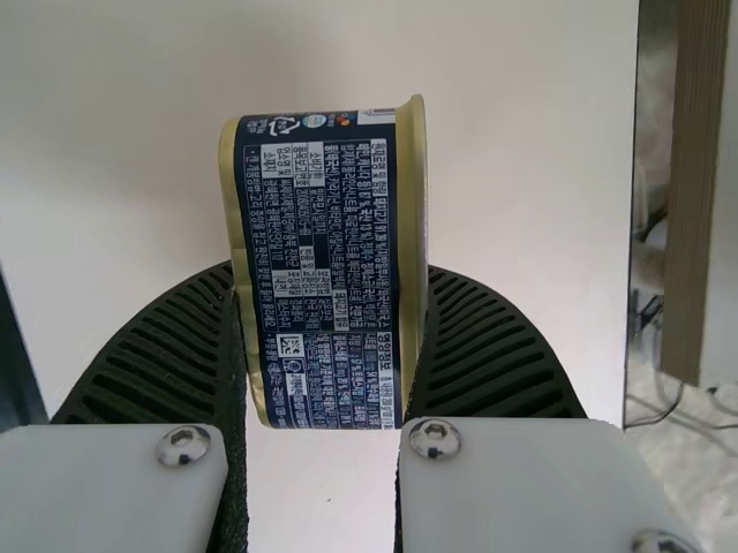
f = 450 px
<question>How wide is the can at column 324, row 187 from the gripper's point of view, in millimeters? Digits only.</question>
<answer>45</answer>
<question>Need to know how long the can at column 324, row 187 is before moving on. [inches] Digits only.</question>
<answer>3.0</answer>
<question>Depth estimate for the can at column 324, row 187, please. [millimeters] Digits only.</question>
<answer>99</answer>
